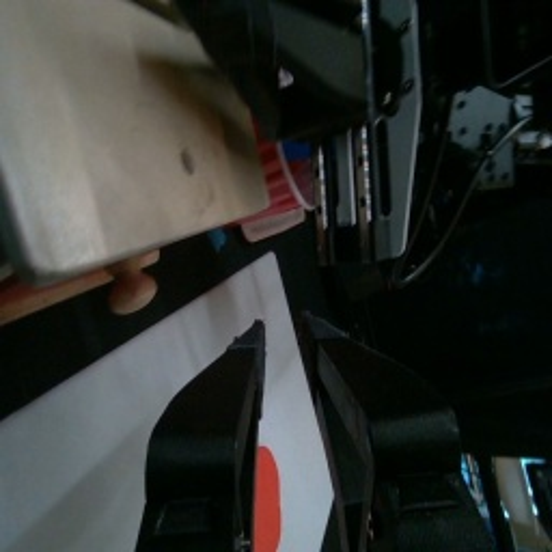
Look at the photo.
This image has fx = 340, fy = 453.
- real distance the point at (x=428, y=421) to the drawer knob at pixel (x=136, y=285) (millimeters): 155
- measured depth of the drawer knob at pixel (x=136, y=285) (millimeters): 182
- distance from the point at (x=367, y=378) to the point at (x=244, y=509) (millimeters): 47
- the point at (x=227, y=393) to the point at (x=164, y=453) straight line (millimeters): 21
